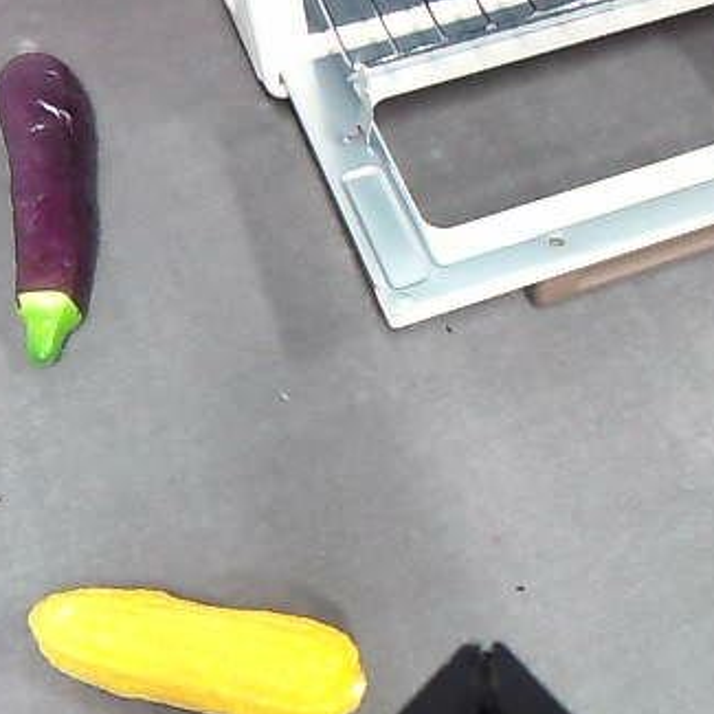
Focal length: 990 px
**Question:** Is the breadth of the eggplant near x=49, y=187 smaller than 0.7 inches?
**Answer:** no

